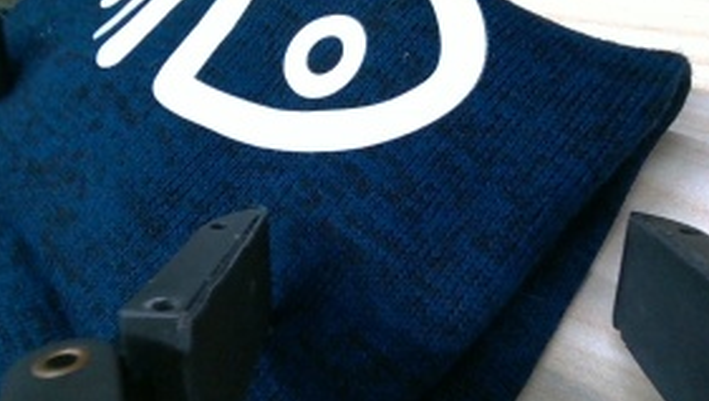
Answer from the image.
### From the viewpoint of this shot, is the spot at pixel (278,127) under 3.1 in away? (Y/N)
N

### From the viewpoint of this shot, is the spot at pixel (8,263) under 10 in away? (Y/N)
Y

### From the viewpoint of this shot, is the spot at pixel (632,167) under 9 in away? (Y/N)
Y

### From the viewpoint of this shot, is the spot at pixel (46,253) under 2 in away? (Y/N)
N

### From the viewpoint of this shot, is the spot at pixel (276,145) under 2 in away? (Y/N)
N

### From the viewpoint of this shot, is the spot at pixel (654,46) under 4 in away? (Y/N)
N

